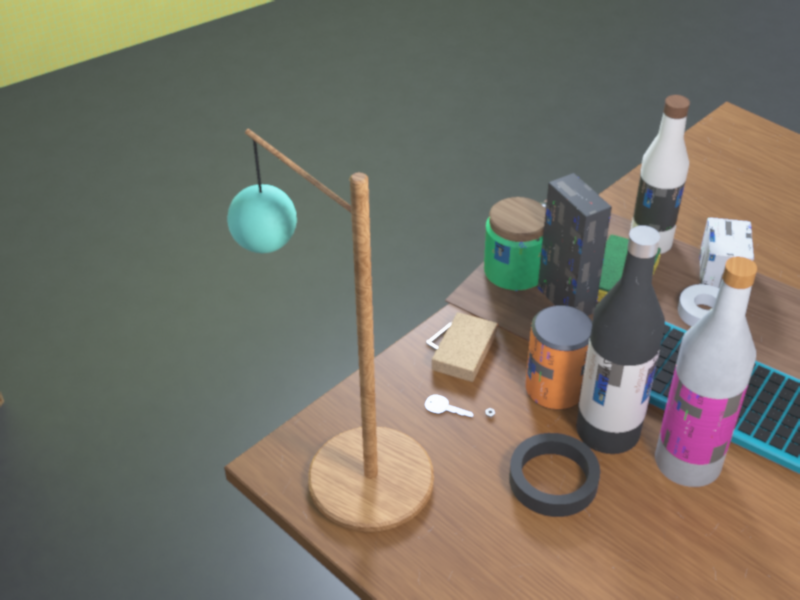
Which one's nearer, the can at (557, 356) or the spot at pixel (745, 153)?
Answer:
can at (557, 356)
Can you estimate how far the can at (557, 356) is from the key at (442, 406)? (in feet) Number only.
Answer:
0.5
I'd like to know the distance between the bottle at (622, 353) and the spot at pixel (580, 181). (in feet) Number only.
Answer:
0.9
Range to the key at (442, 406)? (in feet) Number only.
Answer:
4.4
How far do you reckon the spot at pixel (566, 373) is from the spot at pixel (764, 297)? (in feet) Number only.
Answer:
1.2
